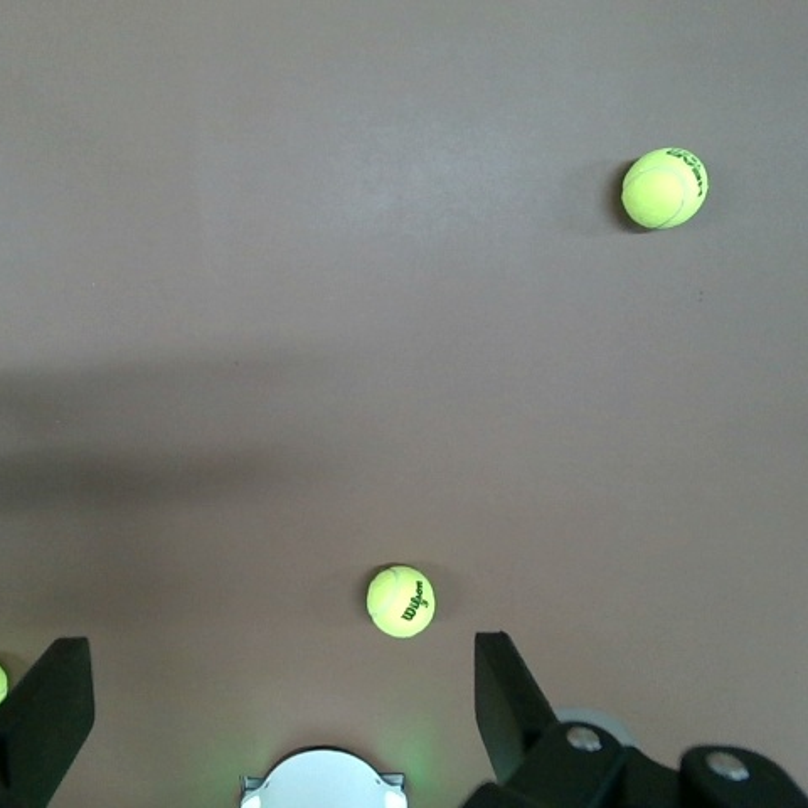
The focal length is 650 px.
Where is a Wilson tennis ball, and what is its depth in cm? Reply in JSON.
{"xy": [665, 186], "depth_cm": 54.7}
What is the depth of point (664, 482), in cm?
66.2
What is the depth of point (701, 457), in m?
0.66
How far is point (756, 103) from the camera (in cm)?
57.6
